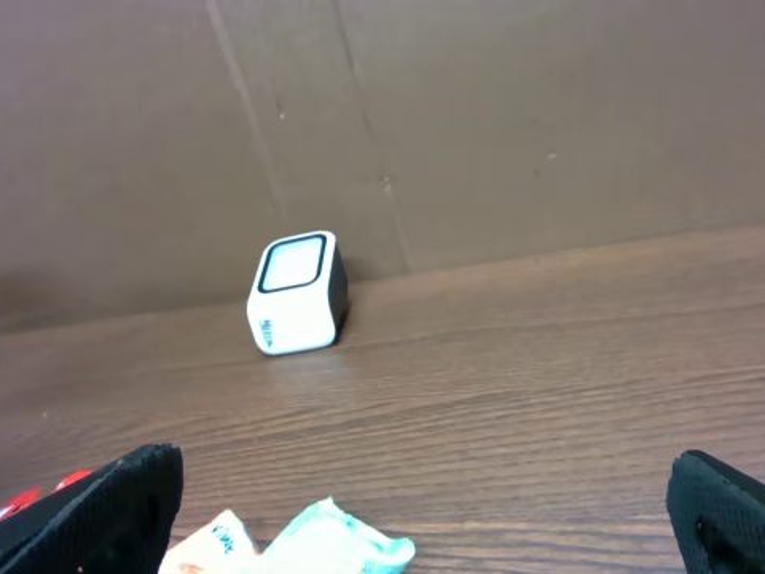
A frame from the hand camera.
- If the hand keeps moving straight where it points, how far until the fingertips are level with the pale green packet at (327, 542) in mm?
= 125
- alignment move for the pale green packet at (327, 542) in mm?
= 54 to the left and 174 down
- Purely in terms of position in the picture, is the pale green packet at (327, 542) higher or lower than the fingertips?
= lower
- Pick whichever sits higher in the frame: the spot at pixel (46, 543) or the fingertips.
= the fingertips
